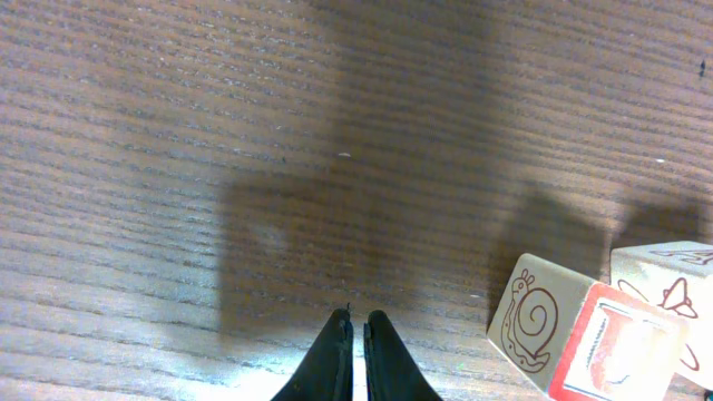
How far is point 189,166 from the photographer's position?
10.0 centimetres

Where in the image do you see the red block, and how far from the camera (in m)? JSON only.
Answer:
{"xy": [612, 355], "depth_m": 0.085}

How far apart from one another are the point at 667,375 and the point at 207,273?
0.398 ft

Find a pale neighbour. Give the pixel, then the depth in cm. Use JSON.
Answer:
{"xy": [668, 283], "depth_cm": 9.7}

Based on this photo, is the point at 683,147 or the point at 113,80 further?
the point at 683,147

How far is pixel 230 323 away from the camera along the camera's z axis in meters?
0.105

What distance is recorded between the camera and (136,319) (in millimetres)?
101

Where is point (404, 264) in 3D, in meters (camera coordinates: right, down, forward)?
(0.014, 0.019, 0.110)

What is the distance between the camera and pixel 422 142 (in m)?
0.107

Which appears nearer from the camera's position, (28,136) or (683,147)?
(28,136)

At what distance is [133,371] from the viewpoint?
0.102 metres

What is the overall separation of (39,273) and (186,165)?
4.9 cm

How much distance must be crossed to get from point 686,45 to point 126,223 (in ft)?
0.590

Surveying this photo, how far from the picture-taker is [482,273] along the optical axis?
113mm

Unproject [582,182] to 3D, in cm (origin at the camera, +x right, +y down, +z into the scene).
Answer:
(7.1, -0.6, 11.5)

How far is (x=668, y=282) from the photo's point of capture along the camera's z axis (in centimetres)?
9.7

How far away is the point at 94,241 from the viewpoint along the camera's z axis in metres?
0.098

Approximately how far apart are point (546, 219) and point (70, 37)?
0.475ft
